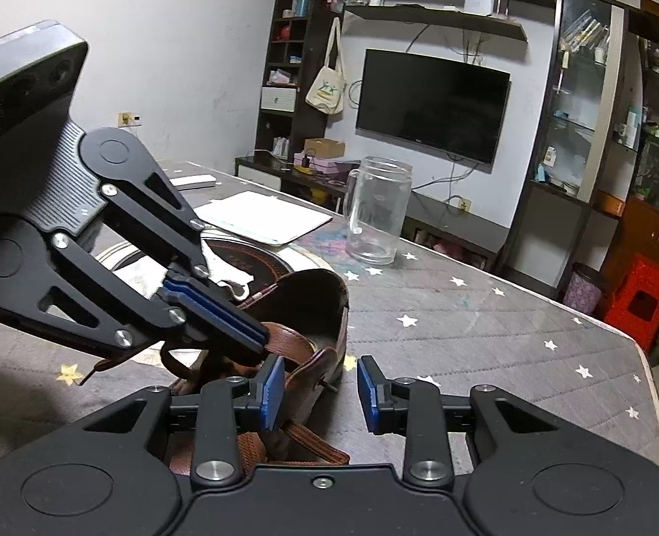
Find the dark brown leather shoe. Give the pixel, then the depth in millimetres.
(318,302), 291 mm
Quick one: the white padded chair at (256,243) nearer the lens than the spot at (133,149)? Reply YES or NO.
Not visible
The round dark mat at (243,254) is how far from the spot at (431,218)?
1736 mm
